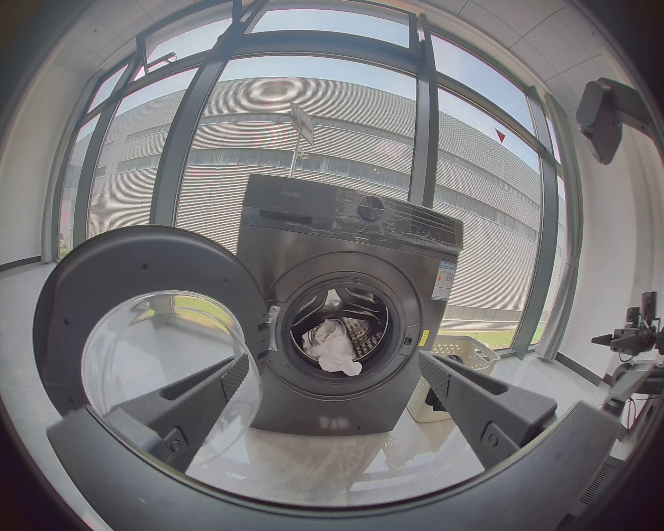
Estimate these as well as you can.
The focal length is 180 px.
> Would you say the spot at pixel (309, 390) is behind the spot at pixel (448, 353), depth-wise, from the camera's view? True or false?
False.
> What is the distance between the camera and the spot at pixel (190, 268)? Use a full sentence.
Judging by eye, the spot at pixel (190, 268) is 20.7 centimeters from the camera.
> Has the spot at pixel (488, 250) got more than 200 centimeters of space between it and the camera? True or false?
False.
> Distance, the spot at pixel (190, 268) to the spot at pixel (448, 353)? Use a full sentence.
Measured point to point, the spot at pixel (190, 268) and the spot at pixel (448, 353) are 109.6 centimeters apart.
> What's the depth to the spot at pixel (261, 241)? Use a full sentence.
From where the picture was taken, the spot at pixel (261, 241) is about 39.2 centimeters away.
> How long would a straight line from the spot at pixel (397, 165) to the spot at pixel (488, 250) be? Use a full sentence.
The spot at pixel (397, 165) and the spot at pixel (488, 250) are 82.9 centimeters apart.
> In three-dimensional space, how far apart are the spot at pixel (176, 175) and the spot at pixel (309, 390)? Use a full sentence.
The distance from the spot at pixel (176, 175) to the spot at pixel (309, 390) is 130.9 centimeters.
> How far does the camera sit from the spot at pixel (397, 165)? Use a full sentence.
Looking through the camera, the spot at pixel (397, 165) is about 92.0 centimeters away.
